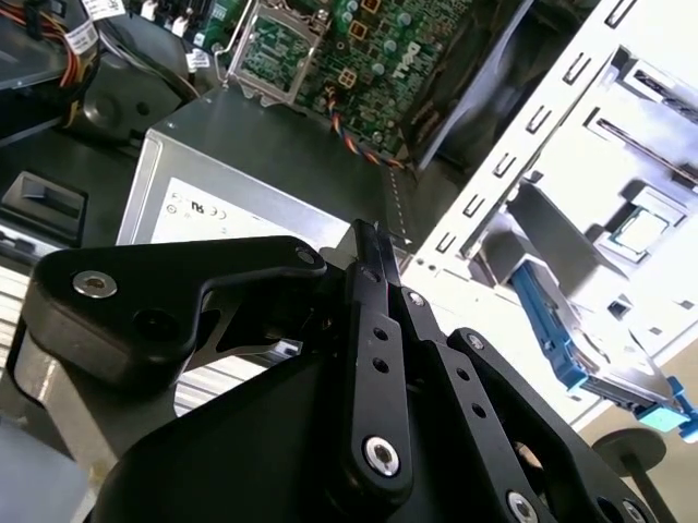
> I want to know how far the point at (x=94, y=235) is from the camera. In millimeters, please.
257 mm.
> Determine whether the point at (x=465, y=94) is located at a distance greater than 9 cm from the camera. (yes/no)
Yes.
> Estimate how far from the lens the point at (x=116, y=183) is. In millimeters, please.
334 mm.
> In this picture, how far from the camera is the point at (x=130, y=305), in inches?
2.8 in.
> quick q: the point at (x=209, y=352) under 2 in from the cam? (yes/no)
No.
